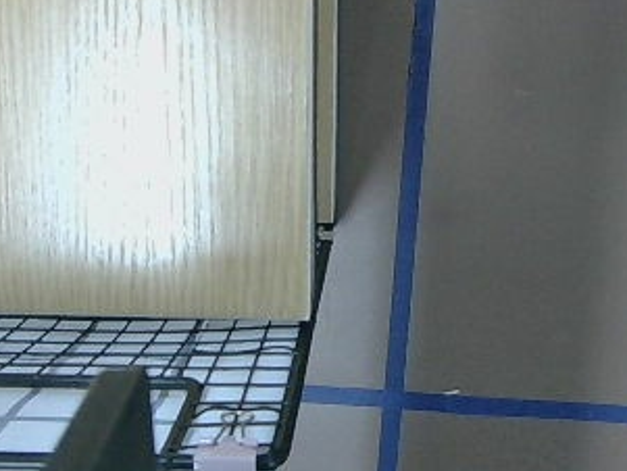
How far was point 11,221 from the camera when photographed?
1.408 ft

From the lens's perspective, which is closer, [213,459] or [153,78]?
[213,459]

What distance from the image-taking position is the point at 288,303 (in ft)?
1.46

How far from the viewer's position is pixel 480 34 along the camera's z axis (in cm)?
46.1

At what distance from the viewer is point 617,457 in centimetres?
50.2

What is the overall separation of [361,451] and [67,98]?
234mm

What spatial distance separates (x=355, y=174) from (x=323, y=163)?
0.142 ft

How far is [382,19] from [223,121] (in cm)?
9.9

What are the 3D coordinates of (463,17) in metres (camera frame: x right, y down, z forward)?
(0.073, -0.106, 0.459)

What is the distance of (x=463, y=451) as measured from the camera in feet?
1.66

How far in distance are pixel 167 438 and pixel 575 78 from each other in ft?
0.85

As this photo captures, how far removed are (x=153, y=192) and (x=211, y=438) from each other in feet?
0.39

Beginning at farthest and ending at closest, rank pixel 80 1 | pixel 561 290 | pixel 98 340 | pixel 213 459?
pixel 561 290 > pixel 98 340 > pixel 80 1 > pixel 213 459

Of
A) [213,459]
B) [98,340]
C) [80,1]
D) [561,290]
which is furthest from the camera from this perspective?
[561,290]

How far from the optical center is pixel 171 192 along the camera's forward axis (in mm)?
426

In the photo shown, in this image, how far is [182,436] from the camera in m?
0.36

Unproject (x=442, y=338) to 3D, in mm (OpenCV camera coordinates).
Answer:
(66, 52, 495)

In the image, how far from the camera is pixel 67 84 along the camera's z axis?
16.29 inches

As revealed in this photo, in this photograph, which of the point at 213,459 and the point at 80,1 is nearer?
the point at 213,459

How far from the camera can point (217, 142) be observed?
423 mm

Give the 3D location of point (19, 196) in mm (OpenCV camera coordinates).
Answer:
(-127, -17, 426)

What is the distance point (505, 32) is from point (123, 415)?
367mm

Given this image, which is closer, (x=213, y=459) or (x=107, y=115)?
(x=213, y=459)
